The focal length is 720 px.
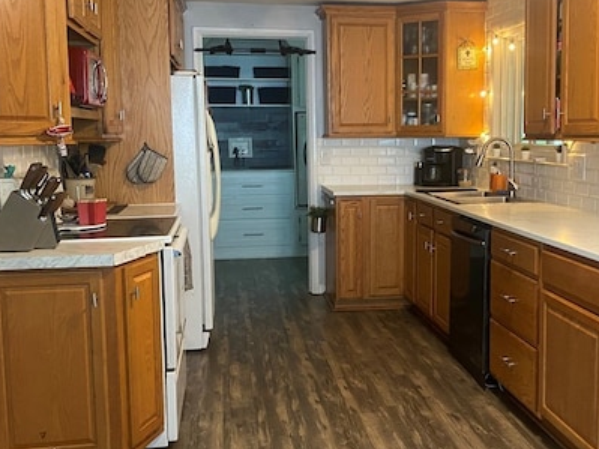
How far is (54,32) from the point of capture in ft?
9.26

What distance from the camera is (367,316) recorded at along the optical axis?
5264 mm

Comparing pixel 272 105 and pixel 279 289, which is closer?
pixel 279 289

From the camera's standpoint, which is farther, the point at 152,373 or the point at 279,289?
the point at 279,289

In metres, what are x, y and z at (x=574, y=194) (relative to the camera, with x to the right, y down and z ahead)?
(1.55, -0.17, 3.93)

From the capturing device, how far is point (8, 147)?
10.6 ft

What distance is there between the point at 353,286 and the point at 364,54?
179cm

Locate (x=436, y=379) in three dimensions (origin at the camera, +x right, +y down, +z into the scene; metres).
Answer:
(0.75, 0.85, 3.90)

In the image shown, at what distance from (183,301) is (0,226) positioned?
164cm

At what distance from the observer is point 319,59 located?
577 cm

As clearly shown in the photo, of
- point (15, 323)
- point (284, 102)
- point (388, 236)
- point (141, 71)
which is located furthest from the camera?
point (284, 102)

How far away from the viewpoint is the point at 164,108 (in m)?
4.45

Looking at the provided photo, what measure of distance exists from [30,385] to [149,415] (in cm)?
50

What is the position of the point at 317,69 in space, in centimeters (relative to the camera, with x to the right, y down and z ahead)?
(15, -125, 577)

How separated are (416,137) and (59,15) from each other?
3.43m

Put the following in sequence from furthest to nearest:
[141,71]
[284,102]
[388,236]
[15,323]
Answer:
[284,102] → [388,236] → [141,71] → [15,323]

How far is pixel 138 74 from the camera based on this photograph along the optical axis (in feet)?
14.5

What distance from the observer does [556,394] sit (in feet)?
9.41

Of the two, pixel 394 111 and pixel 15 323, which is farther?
pixel 394 111

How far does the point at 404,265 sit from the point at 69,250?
302 centimetres

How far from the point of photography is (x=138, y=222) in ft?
12.2

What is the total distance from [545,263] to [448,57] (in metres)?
2.78

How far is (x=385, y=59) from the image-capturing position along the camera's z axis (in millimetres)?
5549
